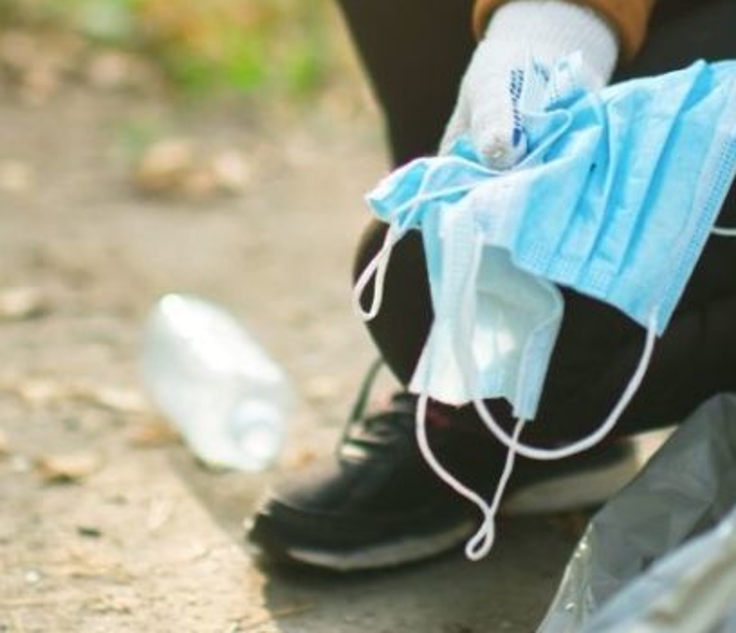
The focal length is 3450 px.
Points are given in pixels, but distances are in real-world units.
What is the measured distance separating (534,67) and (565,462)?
3.23ft

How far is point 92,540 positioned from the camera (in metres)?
3.75

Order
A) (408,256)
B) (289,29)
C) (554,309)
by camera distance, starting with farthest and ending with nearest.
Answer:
(289,29) > (408,256) > (554,309)

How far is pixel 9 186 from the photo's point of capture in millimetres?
6314

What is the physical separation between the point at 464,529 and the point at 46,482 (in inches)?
25.2

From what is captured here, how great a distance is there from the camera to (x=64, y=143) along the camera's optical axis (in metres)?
6.84

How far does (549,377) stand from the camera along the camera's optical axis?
3.03 metres

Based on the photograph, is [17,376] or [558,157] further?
[17,376]

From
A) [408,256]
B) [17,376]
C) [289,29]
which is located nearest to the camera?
[408,256]

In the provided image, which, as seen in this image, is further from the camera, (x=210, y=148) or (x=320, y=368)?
(x=210, y=148)

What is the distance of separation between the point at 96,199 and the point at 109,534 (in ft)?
8.38

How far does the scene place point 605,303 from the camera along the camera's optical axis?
295 centimetres

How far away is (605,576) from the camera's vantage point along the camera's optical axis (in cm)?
275

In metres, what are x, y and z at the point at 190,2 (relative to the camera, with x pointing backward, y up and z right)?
(-8.44, 0.77, -0.44)

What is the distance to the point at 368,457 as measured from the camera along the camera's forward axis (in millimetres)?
3599

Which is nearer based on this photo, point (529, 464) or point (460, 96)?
point (460, 96)

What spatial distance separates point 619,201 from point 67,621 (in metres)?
0.98

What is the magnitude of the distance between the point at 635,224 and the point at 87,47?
17.7 feet

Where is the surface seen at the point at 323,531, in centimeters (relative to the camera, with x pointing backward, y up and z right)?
(-351, -22, -4)

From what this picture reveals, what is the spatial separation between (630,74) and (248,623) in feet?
2.23

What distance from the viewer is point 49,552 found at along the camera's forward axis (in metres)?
3.67

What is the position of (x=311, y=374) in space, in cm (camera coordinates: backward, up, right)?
(-482, -8, -8)

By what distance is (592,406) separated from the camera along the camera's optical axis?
3100 mm
